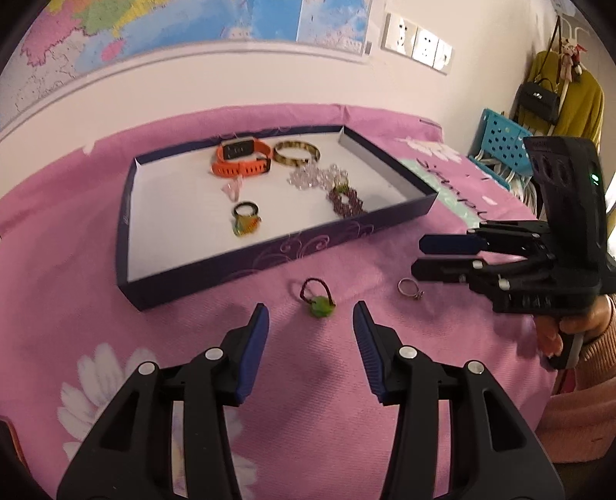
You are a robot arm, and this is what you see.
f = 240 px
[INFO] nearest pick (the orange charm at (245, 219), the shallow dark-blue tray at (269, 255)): shallow dark-blue tray
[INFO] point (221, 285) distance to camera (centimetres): 15
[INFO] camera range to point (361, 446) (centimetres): 9
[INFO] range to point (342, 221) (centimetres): 17
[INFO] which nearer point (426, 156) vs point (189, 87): point (189, 87)
